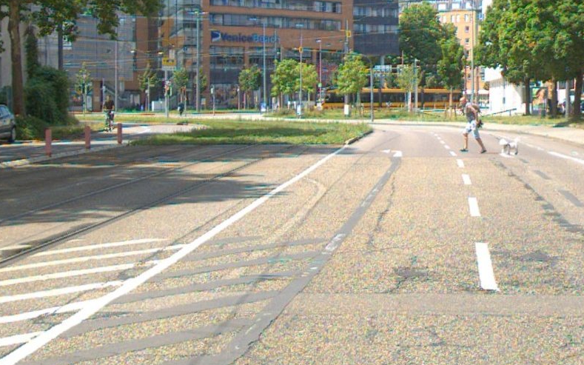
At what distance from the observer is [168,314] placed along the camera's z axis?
8928 millimetres

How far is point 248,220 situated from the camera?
630 inches

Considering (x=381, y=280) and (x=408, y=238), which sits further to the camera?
(x=408, y=238)

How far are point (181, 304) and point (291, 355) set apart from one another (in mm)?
2215

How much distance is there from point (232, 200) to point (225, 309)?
32.9 feet

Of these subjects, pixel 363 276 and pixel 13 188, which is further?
pixel 13 188

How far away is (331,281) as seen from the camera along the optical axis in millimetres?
10630

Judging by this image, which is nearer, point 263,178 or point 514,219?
point 514,219

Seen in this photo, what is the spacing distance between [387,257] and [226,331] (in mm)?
4366

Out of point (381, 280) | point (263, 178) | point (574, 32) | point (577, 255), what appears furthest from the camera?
point (574, 32)

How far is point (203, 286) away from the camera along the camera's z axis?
410 inches

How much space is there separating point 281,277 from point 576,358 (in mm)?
4024

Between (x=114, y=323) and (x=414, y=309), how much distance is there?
7.29 ft

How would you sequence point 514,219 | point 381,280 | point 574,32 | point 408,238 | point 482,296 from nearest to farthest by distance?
1. point 482,296
2. point 381,280
3. point 408,238
4. point 514,219
5. point 574,32

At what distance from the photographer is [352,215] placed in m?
16.6

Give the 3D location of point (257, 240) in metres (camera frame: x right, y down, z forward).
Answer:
(-0.38, 0.62, 13.76)

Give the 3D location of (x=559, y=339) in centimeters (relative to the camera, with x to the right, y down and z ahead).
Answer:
(181, 101, 802)

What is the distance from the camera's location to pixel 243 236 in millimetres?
14092

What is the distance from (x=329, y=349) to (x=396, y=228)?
7323 mm

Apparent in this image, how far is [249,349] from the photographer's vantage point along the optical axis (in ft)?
25.3

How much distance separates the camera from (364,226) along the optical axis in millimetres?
14943

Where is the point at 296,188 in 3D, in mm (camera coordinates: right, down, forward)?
(94, 96, 21600)

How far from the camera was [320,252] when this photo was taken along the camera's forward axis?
41.8 ft
